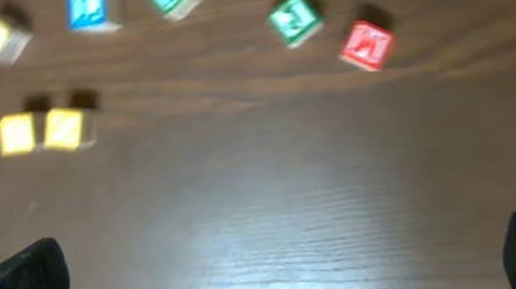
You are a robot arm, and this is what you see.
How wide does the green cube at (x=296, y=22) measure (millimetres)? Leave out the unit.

32

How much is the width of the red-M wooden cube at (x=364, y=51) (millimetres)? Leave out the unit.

31

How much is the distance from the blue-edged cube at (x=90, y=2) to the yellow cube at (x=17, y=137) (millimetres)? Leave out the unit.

132

